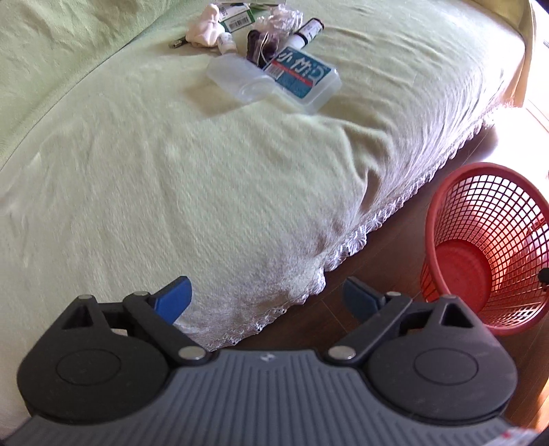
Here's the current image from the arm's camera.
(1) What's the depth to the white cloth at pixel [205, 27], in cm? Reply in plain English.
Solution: Relative to the camera, the white cloth at pixel [205, 27] sits at a depth of 30.9 cm.
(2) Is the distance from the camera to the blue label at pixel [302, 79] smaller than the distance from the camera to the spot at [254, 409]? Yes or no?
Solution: No.
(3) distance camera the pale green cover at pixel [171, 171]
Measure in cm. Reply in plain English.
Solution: The pale green cover at pixel [171, 171] lies at roughly 22.1 cm from the camera.
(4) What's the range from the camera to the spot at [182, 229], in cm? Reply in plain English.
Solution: The spot at [182, 229] lies at roughly 20.5 cm from the camera.
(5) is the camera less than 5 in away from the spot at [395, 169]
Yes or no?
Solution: No.
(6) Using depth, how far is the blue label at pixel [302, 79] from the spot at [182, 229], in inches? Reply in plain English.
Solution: The 3D distance between the blue label at pixel [302, 79] and the spot at [182, 229] comes to 7.5 in.
